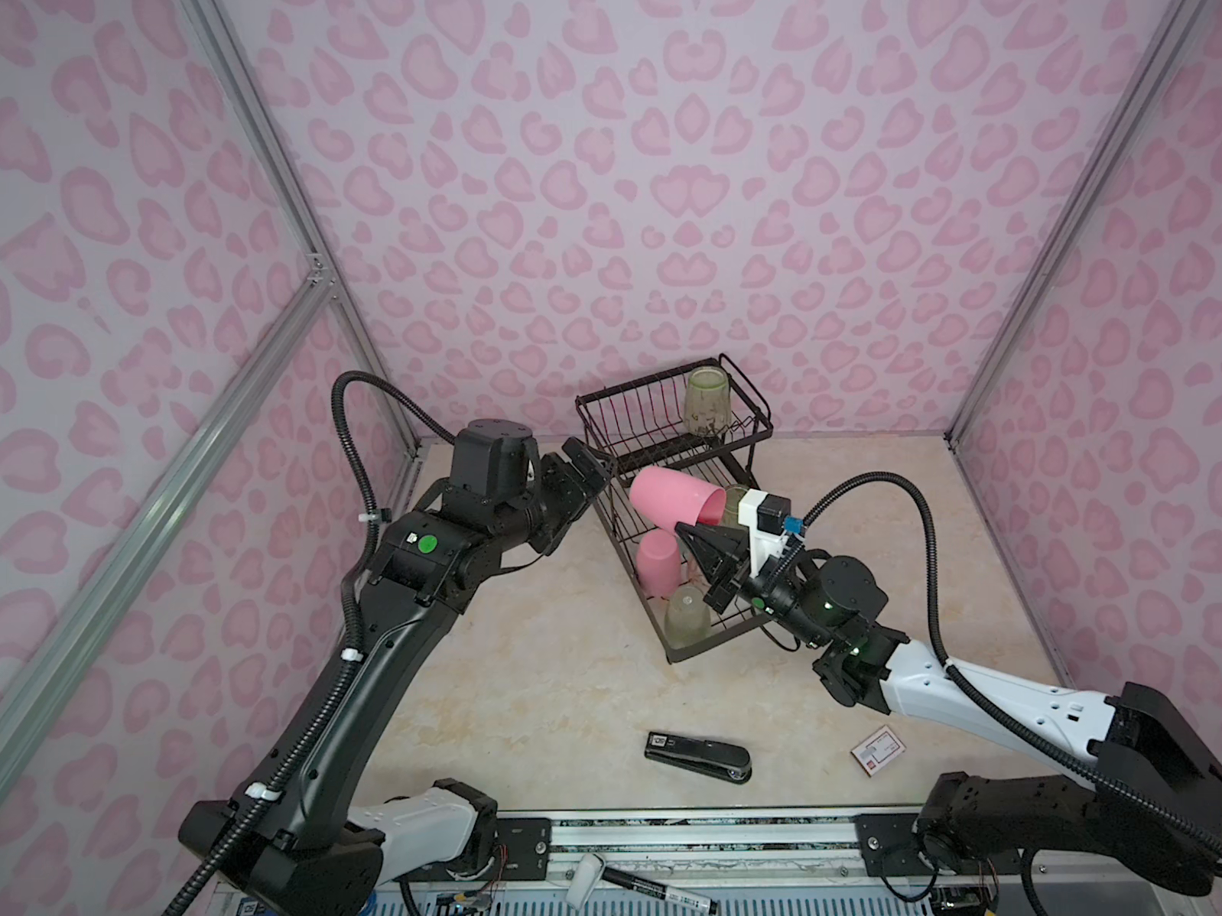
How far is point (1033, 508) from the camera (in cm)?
104.2
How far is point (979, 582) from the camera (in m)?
1.013
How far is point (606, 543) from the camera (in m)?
1.041
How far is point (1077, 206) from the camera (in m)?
0.867
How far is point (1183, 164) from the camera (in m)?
0.737
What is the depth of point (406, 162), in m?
0.844
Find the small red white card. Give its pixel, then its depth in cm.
(882, 747), 82.2 cm
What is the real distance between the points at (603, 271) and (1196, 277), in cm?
82.1
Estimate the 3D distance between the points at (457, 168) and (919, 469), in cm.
102.2
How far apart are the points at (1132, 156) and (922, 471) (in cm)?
59.6
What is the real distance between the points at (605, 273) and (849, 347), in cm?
48.7
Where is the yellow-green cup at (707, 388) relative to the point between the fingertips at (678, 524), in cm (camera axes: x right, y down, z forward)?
5.7, -20.0, 23.9
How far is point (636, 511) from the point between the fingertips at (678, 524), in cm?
7.5
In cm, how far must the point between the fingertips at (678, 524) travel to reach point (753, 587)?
11.5
